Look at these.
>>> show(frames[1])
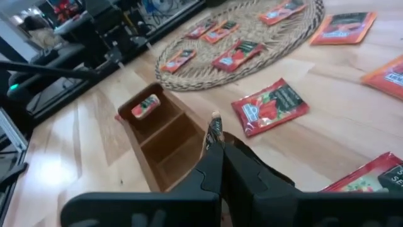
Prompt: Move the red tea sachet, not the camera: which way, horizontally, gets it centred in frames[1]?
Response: left

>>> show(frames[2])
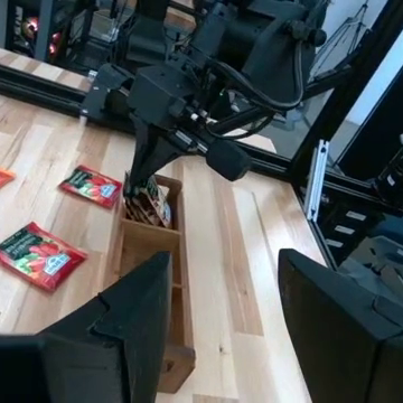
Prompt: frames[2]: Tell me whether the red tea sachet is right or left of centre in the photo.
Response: left

